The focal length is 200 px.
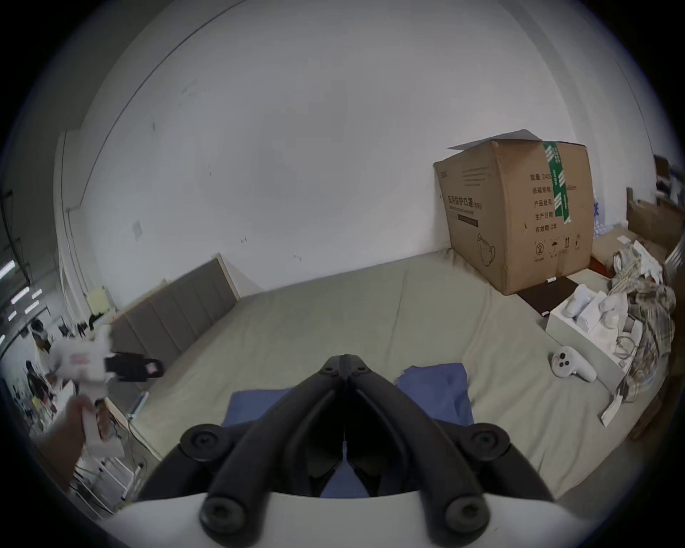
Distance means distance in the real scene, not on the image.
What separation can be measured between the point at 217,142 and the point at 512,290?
1.783 metres

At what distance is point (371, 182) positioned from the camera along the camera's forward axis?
1029 millimetres

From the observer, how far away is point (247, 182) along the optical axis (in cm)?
110.6

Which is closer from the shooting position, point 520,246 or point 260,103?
point 520,246

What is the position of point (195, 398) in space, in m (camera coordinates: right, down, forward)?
(-0.502, 0.425, 0.486)

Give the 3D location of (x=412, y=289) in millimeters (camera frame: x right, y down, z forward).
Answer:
(284, 62, 784)

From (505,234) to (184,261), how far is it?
206.8cm

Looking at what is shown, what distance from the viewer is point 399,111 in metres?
0.843

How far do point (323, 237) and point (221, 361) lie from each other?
853mm

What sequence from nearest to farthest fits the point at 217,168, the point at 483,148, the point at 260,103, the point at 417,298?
the point at 483,148 < the point at 417,298 < the point at 260,103 < the point at 217,168

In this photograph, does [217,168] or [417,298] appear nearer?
[417,298]

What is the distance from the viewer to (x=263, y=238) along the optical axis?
1236mm

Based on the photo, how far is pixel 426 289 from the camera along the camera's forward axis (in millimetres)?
754

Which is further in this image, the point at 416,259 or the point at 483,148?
the point at 416,259

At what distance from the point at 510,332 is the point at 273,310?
100.7cm

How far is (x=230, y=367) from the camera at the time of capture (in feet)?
2.048

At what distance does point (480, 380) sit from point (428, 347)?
169 millimetres

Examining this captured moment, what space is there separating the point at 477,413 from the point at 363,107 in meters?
1.324

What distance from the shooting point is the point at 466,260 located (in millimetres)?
865

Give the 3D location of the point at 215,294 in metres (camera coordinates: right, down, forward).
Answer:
(-0.851, 0.134, 1.182)

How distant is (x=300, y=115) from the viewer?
916 mm

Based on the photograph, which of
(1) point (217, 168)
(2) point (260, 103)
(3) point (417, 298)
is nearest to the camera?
(3) point (417, 298)

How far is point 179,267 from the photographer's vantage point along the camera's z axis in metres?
1.430
